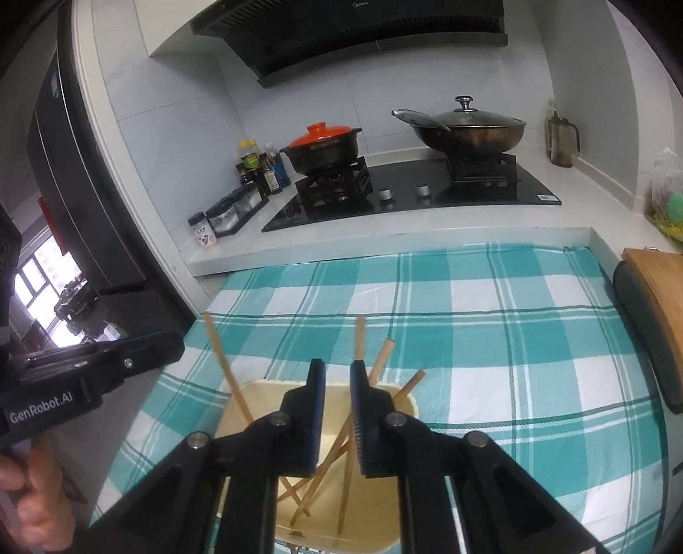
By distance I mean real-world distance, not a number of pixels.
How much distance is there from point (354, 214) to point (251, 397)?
1.526 feet

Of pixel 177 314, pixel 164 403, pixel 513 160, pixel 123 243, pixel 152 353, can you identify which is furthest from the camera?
pixel 177 314

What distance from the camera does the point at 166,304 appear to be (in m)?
0.756

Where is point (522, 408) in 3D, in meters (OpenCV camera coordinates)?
(0.204, 0.142, 0.220)

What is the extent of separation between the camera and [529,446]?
0.597 feet

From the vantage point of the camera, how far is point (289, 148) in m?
0.674

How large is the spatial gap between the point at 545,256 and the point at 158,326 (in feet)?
4.175

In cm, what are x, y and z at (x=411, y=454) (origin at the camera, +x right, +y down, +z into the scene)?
(1.9, 4.7, 5.8)

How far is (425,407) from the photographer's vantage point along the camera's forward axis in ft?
0.870

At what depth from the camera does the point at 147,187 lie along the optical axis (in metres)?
0.555

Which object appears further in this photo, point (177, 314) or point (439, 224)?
point (177, 314)

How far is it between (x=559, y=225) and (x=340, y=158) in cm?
55.4

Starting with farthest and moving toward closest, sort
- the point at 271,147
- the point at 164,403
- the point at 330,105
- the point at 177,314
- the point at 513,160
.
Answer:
the point at 271,147 > the point at 330,105 > the point at 177,314 > the point at 513,160 > the point at 164,403

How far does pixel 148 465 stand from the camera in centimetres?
25.5

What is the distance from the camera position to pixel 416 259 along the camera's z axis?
0.478 m

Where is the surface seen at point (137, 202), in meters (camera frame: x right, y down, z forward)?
(-0.527, -0.207, 0.523)

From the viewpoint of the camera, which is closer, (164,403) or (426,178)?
(164,403)

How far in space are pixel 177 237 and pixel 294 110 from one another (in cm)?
63.9

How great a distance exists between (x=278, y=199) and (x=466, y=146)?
0.637m

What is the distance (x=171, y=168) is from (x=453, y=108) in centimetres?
93.6

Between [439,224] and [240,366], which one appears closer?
[240,366]

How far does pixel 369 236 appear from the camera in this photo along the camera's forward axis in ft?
1.646

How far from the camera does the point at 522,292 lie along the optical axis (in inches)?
13.67
